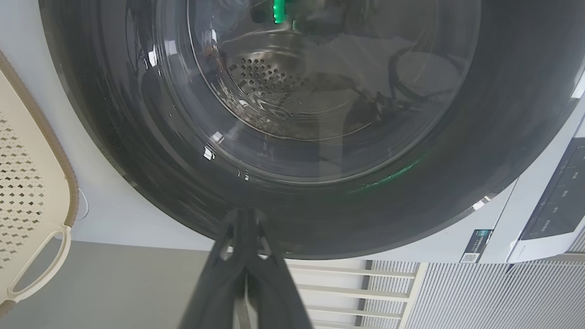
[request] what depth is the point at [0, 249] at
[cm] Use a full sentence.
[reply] From the lens, the point at [0, 249] is about 33.1 centimeters away.
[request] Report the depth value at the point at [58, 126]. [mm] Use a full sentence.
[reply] From the viewpoint of this photo, the point at [58, 126] is 342 millimeters away.
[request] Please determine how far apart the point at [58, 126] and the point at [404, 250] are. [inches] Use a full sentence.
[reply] The direct distance between the point at [58, 126] and the point at [404, 250] works out to 18.1 inches.
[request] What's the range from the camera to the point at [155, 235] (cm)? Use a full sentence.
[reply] The point at [155, 235] appears at a camera distance of 44.3 centimeters.
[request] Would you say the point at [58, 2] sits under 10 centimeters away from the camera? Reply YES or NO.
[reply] NO
